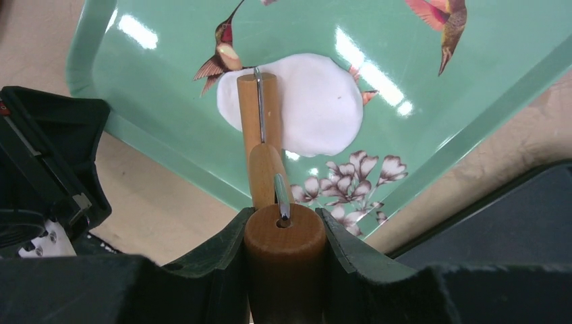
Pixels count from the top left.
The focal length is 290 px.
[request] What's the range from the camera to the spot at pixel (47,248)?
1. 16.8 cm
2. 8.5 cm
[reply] 1
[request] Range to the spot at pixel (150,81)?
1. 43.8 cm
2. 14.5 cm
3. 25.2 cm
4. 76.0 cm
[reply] 3
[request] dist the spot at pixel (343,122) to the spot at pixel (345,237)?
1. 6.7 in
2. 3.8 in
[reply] 1
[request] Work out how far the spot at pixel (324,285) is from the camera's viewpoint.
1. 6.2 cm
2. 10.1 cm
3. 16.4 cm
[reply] 2
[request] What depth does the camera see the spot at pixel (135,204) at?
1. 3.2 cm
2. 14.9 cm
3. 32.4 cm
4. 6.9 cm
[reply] 3
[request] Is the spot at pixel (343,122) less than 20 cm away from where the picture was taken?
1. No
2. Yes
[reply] 1
